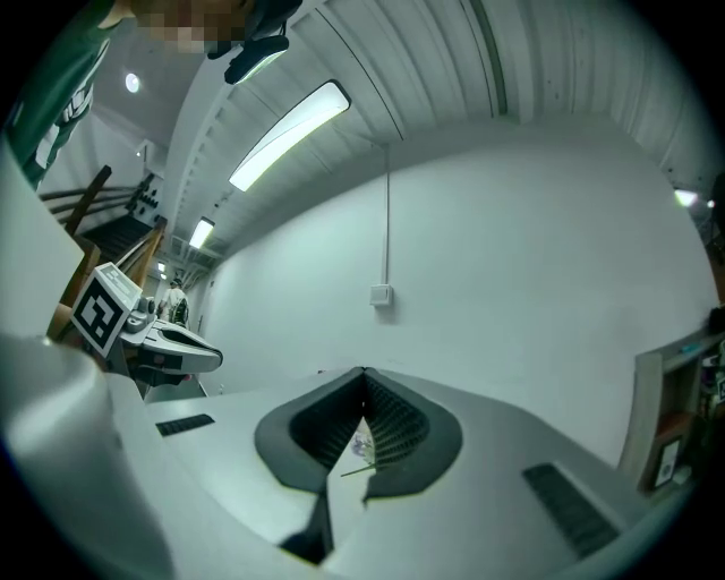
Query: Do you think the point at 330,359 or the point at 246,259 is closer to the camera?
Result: The point at 330,359 is in front.
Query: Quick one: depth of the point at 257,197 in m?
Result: The point at 257,197 sits about 1.68 m away.
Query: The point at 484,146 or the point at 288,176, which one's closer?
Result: The nearer one is the point at 484,146.
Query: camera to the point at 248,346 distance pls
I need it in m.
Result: 1.21 m.
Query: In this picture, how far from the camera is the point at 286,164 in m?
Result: The point at 286,164 sits about 1.30 m away.
